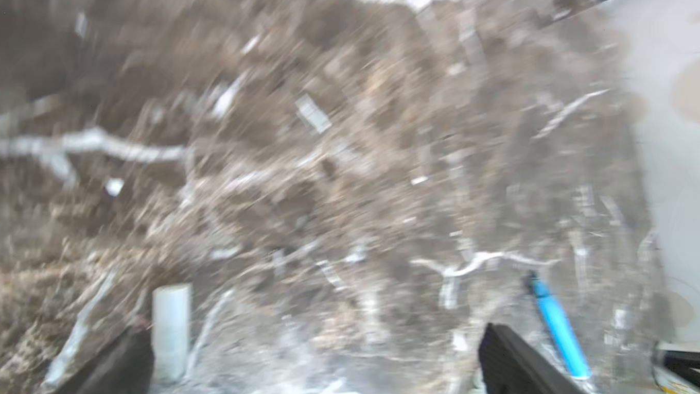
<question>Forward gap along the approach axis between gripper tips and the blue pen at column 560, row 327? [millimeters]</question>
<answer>161</answer>
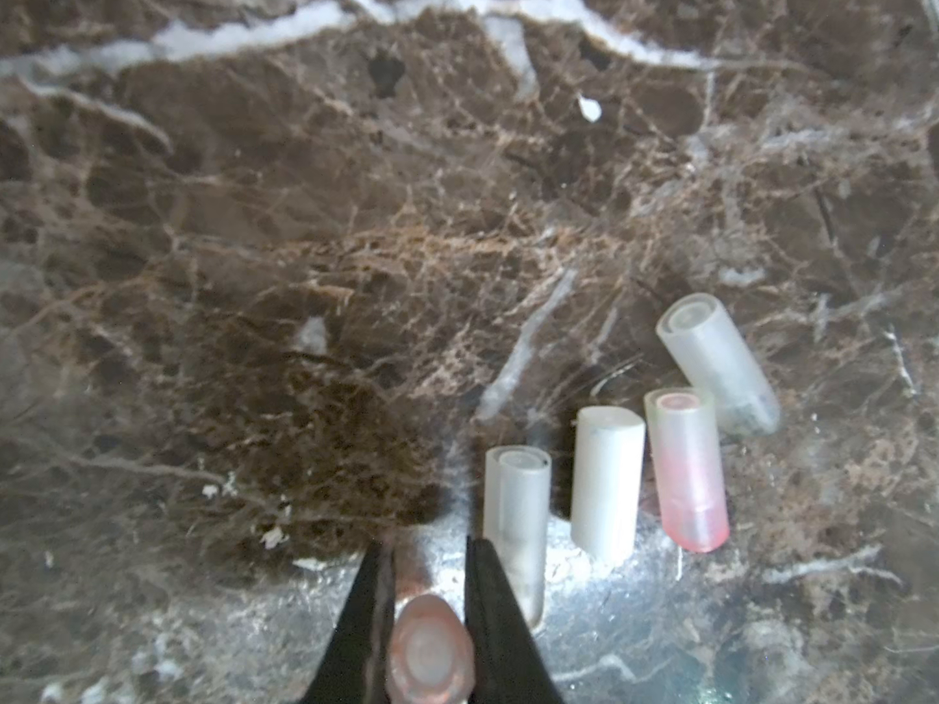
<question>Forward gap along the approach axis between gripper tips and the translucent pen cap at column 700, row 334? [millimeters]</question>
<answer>30</answer>
